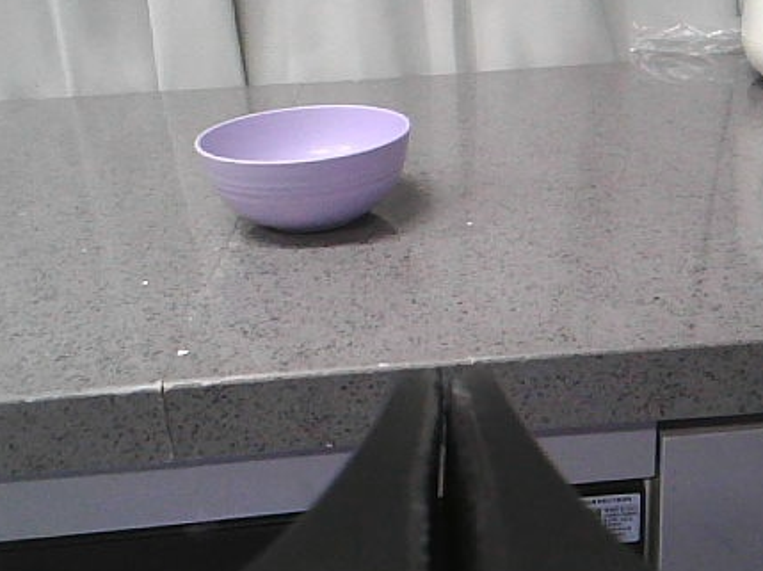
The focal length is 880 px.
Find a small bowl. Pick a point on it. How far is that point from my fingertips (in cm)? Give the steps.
Where the fingertips would meet: pixel (445, 435), depth ≈ 12.0 cm
Small bowl: pixel (303, 169), depth ≈ 49.2 cm
Ahead = object depth - fingertip depth = 49.2 - 12.0 = 37.2 cm
Right of the fingertips ≈ -7.9 cm
Down from the fingertips ≈ -5.5 cm
Straight-line distance = sqrt(ahead^2 + right^2 + down^2) = sqrt(37.2^2 + (-7.9)^2 + (-5.5)^2) = 38.4 cm
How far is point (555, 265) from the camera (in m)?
0.480
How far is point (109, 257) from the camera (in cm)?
52.9
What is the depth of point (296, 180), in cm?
49.5
